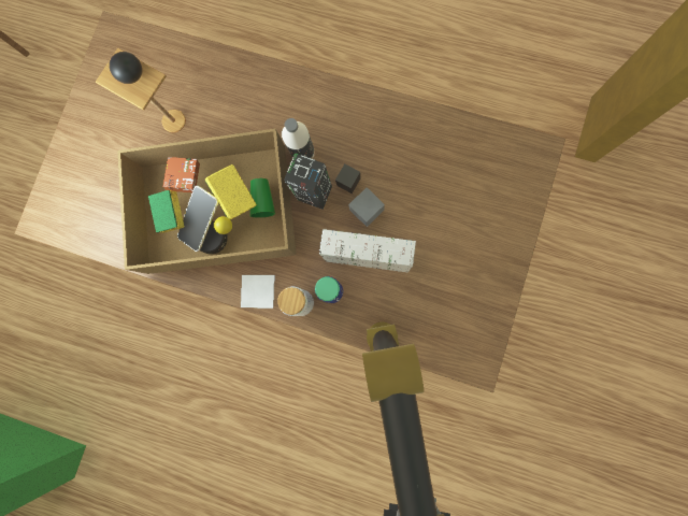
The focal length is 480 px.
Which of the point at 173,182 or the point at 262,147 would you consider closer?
the point at 173,182

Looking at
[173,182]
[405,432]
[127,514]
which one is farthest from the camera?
[127,514]

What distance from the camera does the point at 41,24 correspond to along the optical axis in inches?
89.57

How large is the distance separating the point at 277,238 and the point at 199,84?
1.609 feet

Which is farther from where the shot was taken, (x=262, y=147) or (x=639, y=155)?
(x=639, y=155)

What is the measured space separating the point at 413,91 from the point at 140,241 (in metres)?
1.382

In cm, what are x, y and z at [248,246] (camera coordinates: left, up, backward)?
(25.0, 3.0, -127.3)

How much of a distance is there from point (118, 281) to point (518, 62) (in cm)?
197.8

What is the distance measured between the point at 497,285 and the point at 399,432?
2.442ft

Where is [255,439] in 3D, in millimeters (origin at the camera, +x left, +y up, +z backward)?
(363, -741, -1980)

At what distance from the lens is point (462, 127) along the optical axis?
1.279 metres

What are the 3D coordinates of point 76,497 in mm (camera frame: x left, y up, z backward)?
(1102, -987, -1997)

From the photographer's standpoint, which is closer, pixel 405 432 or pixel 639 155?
pixel 405 432

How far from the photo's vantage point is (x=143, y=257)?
4.124 ft

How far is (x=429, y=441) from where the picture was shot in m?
1.936

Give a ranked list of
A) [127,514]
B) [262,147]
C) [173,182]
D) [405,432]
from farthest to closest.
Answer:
[127,514] > [262,147] > [173,182] > [405,432]

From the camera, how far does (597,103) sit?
195.7cm

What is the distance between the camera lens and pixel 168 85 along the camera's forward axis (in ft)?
4.418

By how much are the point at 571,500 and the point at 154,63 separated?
2.113 metres

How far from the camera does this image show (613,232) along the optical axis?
199.0 centimetres

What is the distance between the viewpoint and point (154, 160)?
1282mm

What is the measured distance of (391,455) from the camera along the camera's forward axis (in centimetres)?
57.7

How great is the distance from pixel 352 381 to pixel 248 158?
1069 mm
